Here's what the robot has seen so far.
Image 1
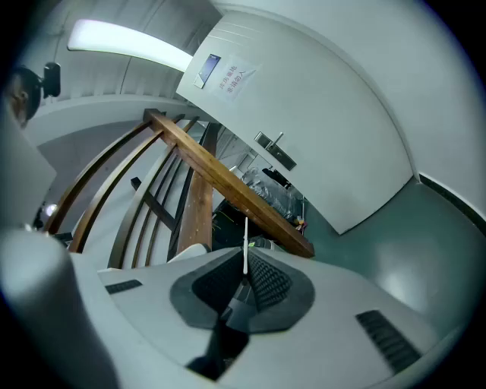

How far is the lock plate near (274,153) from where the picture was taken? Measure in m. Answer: 0.769 m
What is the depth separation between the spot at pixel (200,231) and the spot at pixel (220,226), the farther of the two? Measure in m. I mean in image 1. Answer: 0.621 m
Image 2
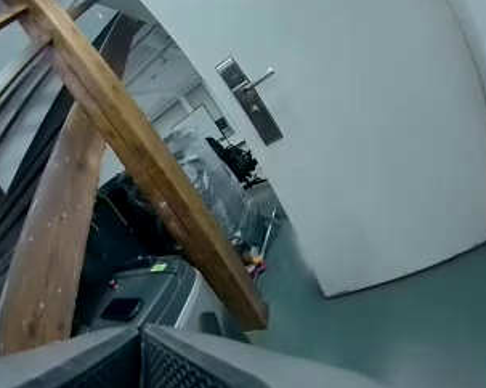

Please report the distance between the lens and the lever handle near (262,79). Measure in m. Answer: 0.820 m
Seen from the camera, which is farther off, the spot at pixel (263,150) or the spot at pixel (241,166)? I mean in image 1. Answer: the spot at pixel (241,166)
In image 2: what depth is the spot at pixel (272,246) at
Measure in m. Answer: 1.853 m
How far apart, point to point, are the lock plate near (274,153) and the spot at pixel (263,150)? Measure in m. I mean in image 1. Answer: 0.089 m
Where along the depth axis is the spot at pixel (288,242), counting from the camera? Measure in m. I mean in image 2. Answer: 1.801 m
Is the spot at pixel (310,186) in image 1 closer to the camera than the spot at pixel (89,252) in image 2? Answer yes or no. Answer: yes
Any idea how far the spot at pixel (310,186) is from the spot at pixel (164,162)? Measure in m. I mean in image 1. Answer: 1.092 m
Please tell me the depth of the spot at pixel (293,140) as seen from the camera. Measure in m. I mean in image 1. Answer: 0.687 m
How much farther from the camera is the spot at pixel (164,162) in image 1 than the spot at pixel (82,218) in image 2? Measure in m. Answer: 0.096 m
